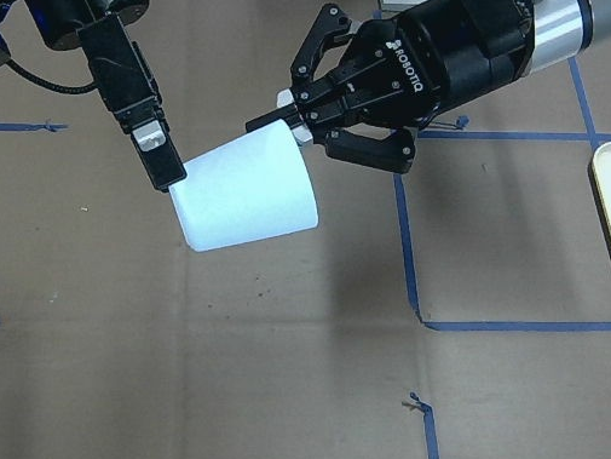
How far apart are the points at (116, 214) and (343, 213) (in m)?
0.25
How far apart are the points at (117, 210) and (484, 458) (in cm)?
44.9
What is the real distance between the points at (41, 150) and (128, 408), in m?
0.31
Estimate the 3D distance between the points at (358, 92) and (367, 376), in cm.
37.2
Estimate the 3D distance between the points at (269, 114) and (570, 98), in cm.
59.7
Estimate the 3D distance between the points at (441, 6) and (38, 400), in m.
0.52
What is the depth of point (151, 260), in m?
0.89
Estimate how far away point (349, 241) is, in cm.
90.7
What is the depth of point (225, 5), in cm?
107.3
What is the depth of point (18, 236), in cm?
89.9
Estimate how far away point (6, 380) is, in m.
0.82
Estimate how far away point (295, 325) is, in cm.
85.8
